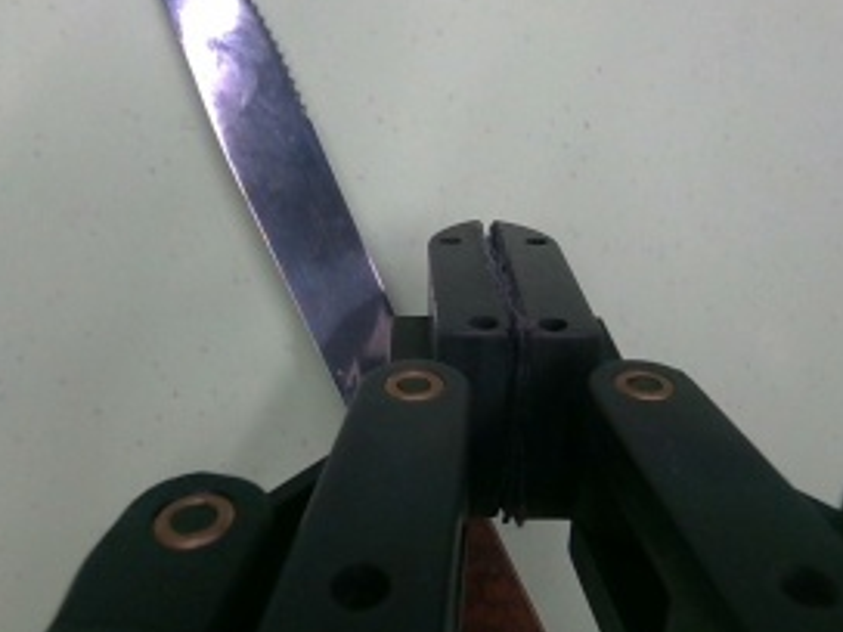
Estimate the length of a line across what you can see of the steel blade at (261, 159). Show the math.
Real size ≈ 1.5 cm
Endpoints: (232, 172), (315, 136)
Apparent size = √((315 − 232)² + (172 − 136)²) = 90 px
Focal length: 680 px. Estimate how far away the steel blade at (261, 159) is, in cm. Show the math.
Depth = focal length × real size ÷ apparent size = 680 × 1.5 ÷ 90 = 11.3 cm
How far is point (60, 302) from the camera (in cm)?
10.3
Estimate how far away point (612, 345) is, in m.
0.085
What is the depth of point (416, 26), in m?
0.125
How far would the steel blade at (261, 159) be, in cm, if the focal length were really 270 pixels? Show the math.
Depth = focal length × real size ÷ apparent size = 270 × 1.5 ÷ 90 = 4.5 cm
